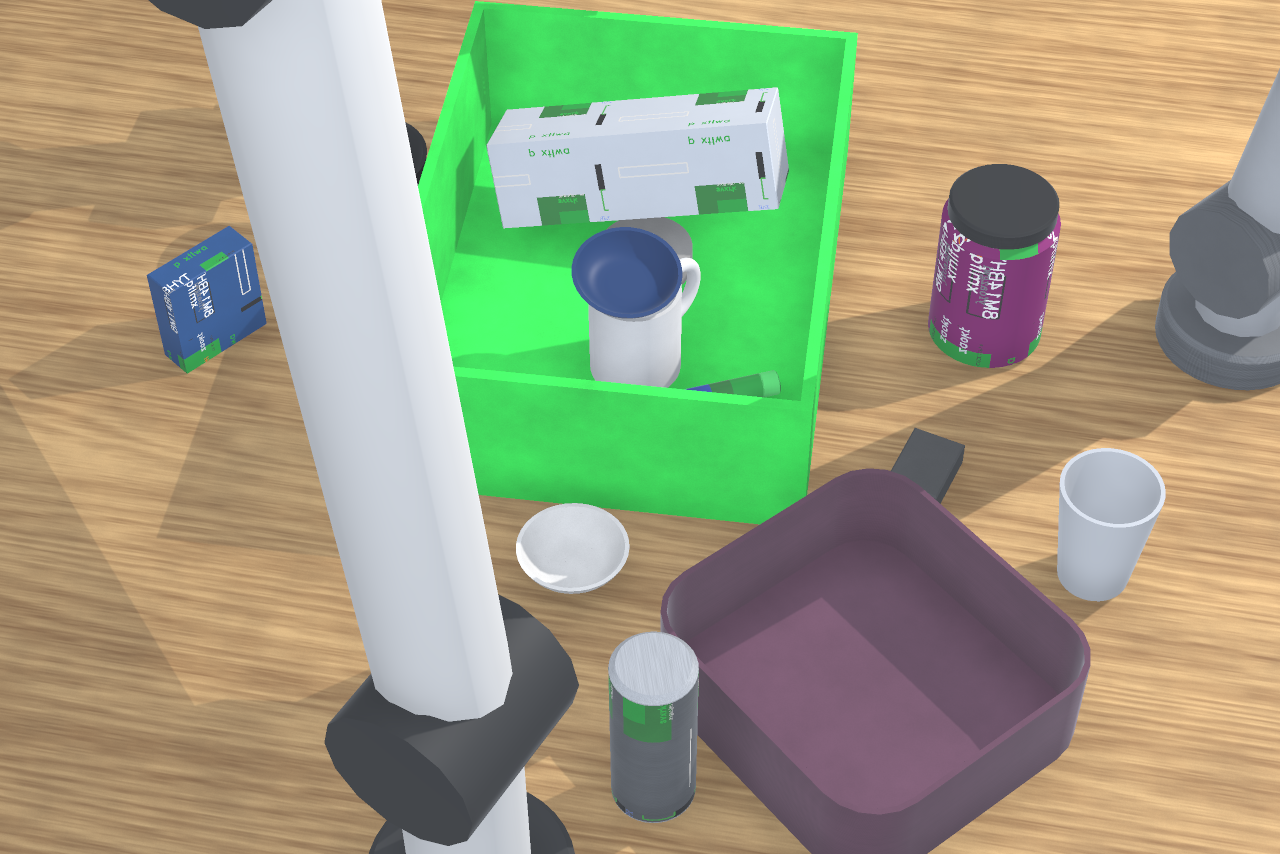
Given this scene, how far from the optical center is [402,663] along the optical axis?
1.131 m

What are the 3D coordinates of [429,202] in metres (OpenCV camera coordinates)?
(-0.152, -0.162, 1.618)

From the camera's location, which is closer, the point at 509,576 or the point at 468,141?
the point at 509,576

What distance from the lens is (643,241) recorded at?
1.607 metres

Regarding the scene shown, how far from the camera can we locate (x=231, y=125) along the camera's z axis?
91.0 centimetres

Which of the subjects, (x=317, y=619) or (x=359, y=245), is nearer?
(x=359, y=245)

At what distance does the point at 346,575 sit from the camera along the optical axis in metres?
1.114

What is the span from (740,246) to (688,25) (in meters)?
0.176

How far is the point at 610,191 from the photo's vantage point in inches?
66.68

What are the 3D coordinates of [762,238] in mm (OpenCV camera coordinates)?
(95, -147, 1745)

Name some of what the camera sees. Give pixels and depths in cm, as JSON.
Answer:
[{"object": "box", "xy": [207, 299], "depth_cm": 162.5}]

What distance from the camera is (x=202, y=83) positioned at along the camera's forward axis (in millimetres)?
1880

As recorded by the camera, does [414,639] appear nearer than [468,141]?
Yes

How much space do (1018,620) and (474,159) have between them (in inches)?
23.66

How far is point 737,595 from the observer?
4.888 ft

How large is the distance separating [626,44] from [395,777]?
760 millimetres

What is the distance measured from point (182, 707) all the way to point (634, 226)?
522mm

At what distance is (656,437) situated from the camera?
1503 millimetres
